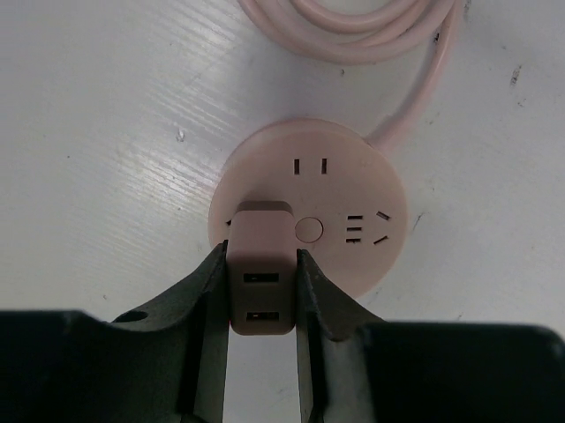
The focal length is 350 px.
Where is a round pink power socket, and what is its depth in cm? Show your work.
Pixel: (342, 189)
Endpoints: (225, 166), (406, 233)
Apparent size = √((406 − 225)² + (233 − 166)²) = 193 px
Physical size ≈ 9.2 cm
Depth = focal length × physical size / apparent size = 350 × 9.2 / 193 = 16.7 cm
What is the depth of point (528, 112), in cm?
18.1
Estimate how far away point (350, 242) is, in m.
0.168
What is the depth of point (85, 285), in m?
0.212
